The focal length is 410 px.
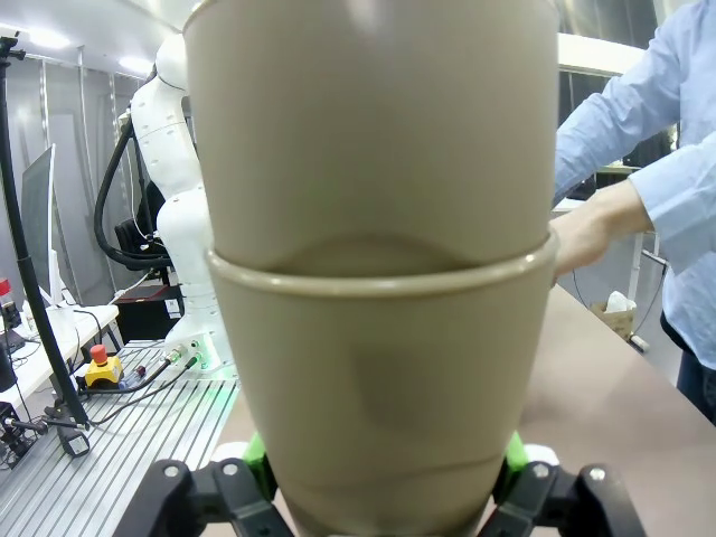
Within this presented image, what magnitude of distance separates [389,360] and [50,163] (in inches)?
39.14

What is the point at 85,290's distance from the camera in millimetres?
3296

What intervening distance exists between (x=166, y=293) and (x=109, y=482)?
1850mm

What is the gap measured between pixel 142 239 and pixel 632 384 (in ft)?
9.896

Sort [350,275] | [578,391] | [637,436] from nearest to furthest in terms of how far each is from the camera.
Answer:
[350,275]
[637,436]
[578,391]

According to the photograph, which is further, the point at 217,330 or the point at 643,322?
the point at 643,322

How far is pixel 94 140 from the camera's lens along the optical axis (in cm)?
333.9

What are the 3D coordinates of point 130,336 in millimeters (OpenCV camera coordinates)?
(-1391, 328, 2155)

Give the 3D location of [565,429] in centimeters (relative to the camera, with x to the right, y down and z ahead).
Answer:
(23.6, 16.8, 39.5)

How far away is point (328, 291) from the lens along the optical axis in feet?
0.199

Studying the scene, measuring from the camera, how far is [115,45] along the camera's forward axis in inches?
115.99

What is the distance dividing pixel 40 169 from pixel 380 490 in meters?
1.098

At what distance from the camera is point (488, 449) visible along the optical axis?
80 mm

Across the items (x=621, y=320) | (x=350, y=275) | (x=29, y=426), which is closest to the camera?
(x=350, y=275)

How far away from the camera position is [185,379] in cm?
82.9

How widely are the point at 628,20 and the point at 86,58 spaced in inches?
303.19

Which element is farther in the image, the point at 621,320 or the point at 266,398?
the point at 621,320

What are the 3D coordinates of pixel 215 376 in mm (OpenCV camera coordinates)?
(-315, 207, 827)

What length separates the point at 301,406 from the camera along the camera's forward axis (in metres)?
0.073

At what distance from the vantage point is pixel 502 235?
0.061 meters

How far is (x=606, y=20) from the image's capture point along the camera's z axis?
4.636 m

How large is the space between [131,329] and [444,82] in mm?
2528

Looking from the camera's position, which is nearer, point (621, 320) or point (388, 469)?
point (388, 469)
